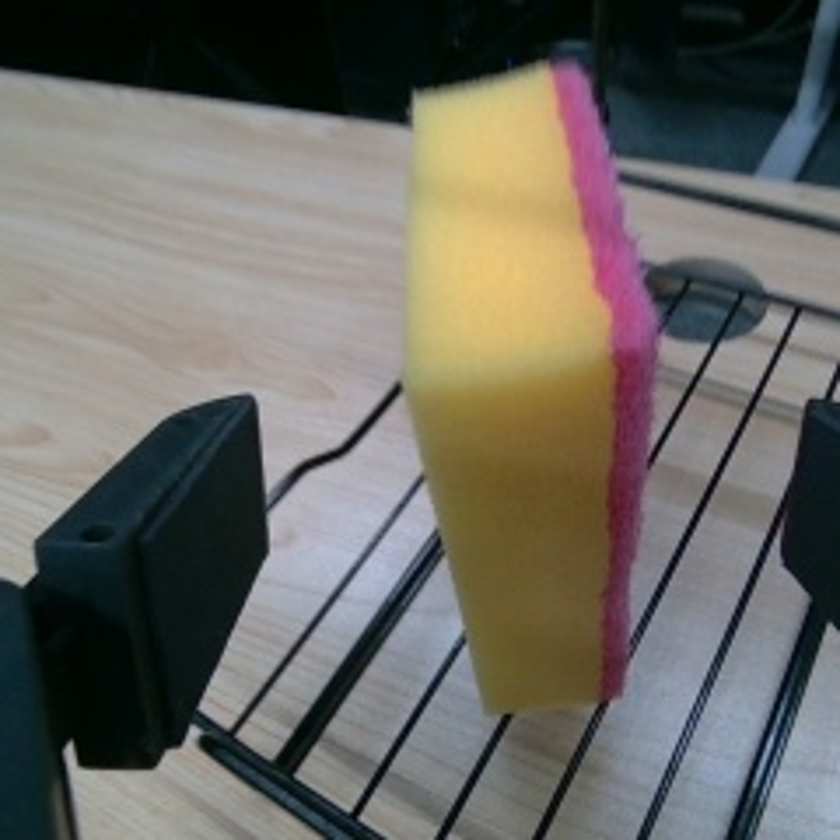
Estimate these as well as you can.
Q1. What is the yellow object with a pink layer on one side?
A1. A sponge

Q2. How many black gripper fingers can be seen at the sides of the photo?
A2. Two

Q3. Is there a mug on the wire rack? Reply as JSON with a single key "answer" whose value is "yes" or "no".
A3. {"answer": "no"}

Q4. the upright sponge at (519, 383), width
Answer in inches.
A4. 1.1 inches

